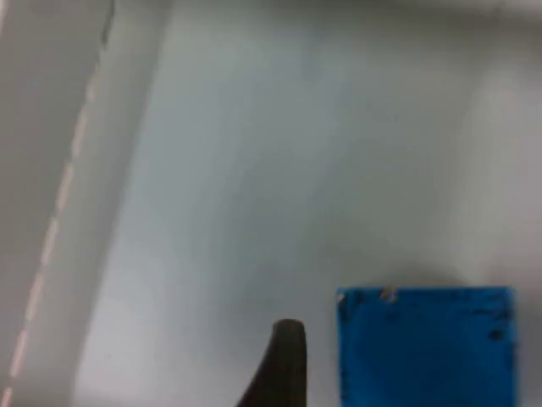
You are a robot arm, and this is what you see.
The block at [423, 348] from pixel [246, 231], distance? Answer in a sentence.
The block at [423, 348] and pixel [246, 231] are 9.1 centimeters apart.
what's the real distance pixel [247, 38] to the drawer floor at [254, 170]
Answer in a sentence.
The vector from pixel [247, 38] to the drawer floor at [254, 170] has a length of 5.9 centimeters.
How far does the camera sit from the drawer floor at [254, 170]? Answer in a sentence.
Measured from the camera, the drawer floor at [254, 170] is 22.4 centimeters away.
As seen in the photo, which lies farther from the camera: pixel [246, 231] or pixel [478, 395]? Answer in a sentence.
Checking pixel [246, 231] against pixel [478, 395], the farther from the camera turns out to be pixel [246, 231].
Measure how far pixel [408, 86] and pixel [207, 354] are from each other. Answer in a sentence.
The real-world distance between pixel [408, 86] and pixel [207, 354] is approximately 13.8 centimeters.
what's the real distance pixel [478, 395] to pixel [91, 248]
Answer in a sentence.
The estimated distance from pixel [91, 248] to pixel [478, 395] is 16.4 centimeters.
